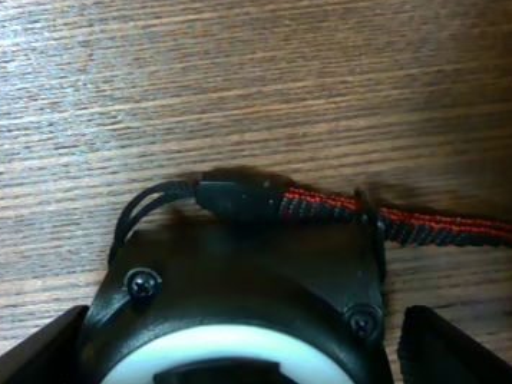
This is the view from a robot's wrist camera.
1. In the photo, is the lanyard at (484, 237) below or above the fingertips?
above
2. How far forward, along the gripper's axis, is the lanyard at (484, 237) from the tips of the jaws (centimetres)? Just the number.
0.9
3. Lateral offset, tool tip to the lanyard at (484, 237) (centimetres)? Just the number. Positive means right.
4.9
